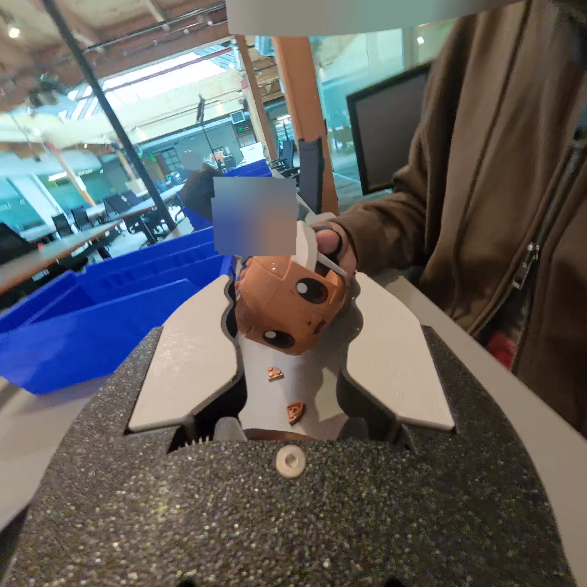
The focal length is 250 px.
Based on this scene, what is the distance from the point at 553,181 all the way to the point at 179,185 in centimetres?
551.2

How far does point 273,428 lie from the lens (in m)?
0.210

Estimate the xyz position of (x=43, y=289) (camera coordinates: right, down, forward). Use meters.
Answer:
(-0.395, -0.006, 0.389)

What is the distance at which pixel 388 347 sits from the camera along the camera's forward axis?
8.1cm

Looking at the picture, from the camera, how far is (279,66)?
4.623 ft

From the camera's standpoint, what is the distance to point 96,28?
393.8 cm

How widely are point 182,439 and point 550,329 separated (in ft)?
0.831

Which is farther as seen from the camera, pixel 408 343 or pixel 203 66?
pixel 203 66

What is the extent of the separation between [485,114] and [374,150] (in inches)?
27.62

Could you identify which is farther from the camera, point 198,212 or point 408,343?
point 198,212

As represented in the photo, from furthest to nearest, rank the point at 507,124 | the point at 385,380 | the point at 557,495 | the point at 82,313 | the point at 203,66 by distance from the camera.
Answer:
the point at 203,66
the point at 82,313
the point at 507,124
the point at 557,495
the point at 385,380

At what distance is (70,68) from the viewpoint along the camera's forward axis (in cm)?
402.0

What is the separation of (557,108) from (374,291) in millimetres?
185

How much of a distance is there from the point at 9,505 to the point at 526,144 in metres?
0.509

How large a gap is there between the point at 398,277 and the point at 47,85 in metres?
6.479

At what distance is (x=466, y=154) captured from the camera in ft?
0.771

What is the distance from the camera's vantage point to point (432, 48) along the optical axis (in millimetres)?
2617

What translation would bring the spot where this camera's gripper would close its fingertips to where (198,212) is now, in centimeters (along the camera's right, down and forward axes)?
(-9.1, -6.9, 9.4)

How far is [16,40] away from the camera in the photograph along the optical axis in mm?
3580

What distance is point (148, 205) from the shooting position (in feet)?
12.229

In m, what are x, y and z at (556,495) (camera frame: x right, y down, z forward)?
(0.145, 0.111, 0.136)

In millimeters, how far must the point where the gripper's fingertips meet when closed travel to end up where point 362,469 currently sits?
106

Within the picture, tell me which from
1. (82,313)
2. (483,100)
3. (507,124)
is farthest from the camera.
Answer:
(82,313)

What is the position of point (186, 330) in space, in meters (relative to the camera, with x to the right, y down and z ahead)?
(-0.039, 0.013, 0.089)

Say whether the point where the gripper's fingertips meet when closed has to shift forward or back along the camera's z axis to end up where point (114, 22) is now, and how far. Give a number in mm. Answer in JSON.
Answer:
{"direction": "forward", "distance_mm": 3811}

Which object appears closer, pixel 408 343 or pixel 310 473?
pixel 310 473

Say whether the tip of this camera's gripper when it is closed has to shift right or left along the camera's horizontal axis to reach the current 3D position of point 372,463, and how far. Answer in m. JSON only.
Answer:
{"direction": "right", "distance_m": 0.017}
